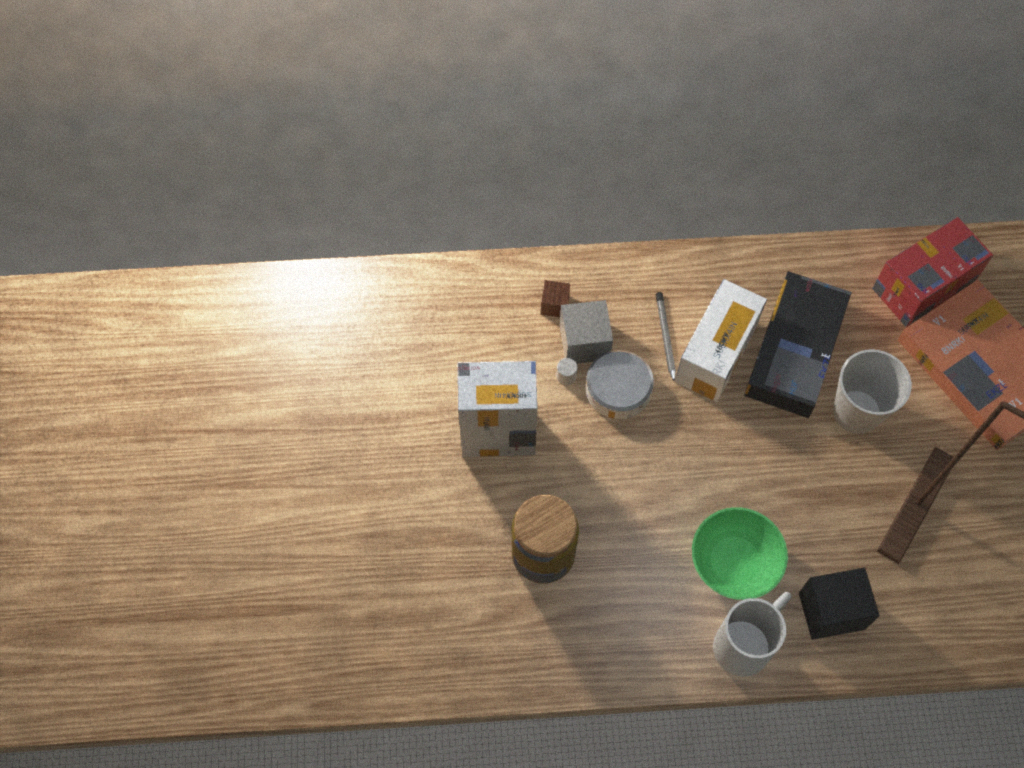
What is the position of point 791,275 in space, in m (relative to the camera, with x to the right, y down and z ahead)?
(0.366, -0.142, 1.745)

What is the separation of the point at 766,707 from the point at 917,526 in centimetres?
71.2

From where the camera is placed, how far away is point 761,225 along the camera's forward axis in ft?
7.524

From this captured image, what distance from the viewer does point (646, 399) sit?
1.681 metres

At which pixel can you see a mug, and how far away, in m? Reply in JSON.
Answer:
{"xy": [750, 635], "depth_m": 1.587}

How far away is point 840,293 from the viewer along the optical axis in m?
1.735

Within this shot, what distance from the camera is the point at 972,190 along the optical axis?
2232 mm

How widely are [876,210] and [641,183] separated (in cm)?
43.2

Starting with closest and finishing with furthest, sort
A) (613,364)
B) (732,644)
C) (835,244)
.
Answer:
(732,644), (613,364), (835,244)

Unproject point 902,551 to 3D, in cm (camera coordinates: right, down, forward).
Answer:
(47.4, 20.3, 162.1)

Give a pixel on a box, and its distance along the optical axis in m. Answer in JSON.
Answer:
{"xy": [720, 340], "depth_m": 1.667}

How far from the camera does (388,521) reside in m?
1.648

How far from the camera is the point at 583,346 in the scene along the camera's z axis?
169.0cm

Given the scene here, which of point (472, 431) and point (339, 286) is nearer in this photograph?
point (472, 431)

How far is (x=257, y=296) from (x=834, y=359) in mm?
764

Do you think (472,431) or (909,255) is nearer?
(472,431)

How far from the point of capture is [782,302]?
1.729 m

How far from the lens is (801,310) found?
5.658ft

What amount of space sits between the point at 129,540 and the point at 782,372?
83.9 cm
